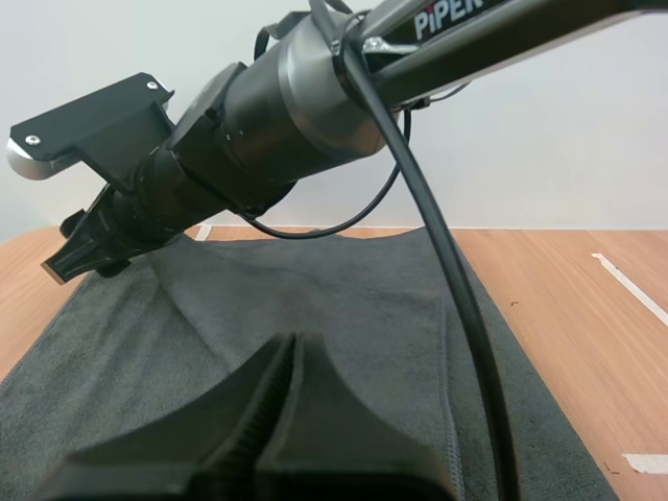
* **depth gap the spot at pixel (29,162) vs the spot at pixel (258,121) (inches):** 2.0
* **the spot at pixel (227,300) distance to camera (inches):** 14.0
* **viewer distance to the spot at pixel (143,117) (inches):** 11.0
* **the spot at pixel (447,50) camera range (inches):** 5.1
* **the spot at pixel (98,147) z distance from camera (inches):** 9.9
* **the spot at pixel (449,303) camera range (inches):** 14.5
